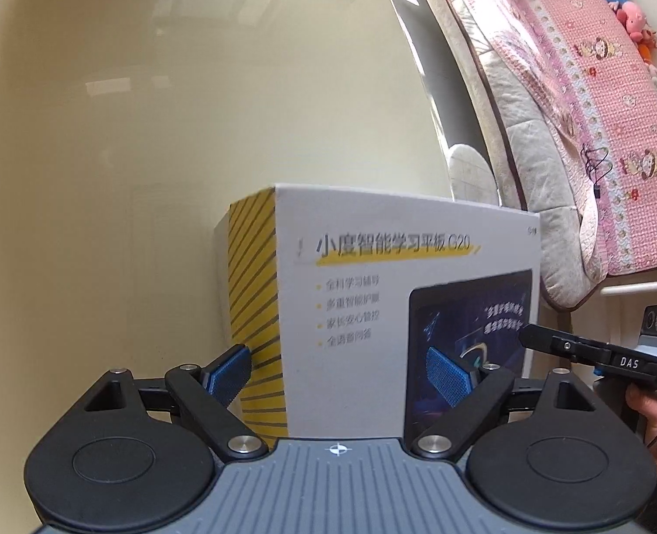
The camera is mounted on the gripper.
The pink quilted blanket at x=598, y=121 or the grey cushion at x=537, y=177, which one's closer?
the grey cushion

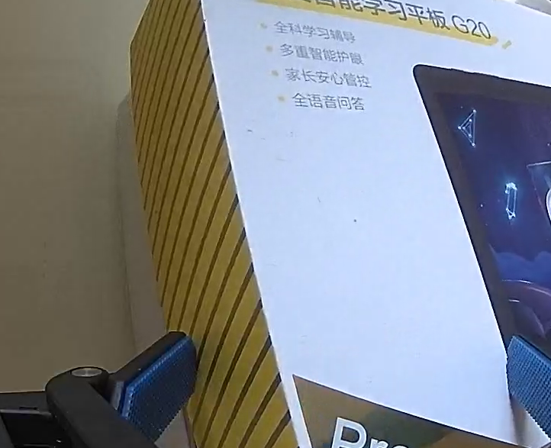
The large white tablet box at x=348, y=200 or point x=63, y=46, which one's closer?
the large white tablet box at x=348, y=200

